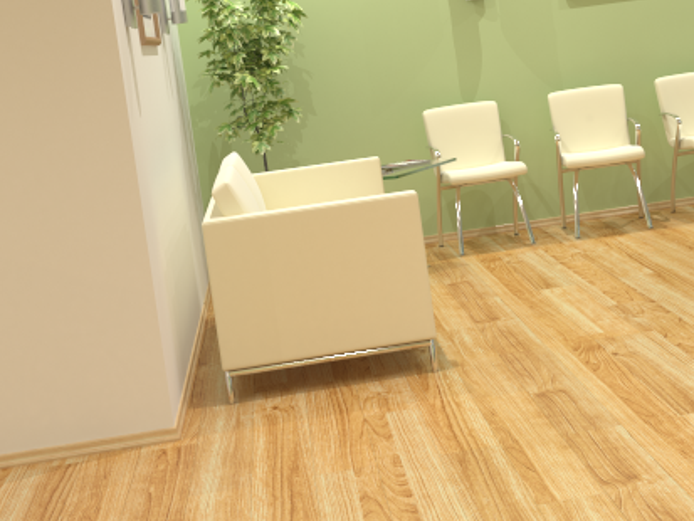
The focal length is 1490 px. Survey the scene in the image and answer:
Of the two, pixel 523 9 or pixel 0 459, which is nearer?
pixel 0 459

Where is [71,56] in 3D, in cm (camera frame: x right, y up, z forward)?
(-100, 74, 545)

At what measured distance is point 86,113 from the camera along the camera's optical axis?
5479mm

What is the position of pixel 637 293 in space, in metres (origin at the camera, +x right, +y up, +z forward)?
(1.40, -0.16, 7.13)

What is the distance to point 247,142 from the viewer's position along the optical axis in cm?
961

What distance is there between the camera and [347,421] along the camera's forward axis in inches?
219

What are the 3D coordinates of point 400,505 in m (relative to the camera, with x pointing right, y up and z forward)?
(0.16, -0.72, 4.50)

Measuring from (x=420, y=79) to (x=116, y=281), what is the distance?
14.5 feet

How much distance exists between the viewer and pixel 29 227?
5525 mm

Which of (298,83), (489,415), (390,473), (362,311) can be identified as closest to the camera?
(390,473)

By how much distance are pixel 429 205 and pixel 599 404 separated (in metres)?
4.56

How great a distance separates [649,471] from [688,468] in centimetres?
11

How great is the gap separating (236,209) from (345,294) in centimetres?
56

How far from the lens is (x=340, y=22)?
9534 millimetres

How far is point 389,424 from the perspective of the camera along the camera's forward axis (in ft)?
17.8

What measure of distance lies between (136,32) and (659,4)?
4.48 metres

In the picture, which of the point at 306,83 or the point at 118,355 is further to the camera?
the point at 306,83

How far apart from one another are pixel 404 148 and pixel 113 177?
4350 mm

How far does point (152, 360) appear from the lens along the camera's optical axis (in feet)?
18.4

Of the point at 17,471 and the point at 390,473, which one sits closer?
the point at 390,473

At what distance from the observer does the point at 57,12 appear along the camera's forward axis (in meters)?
5.42

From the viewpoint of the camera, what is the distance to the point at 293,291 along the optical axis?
6042 millimetres

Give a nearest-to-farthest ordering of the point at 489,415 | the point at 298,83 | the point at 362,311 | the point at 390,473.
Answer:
the point at 390,473 → the point at 489,415 → the point at 362,311 → the point at 298,83
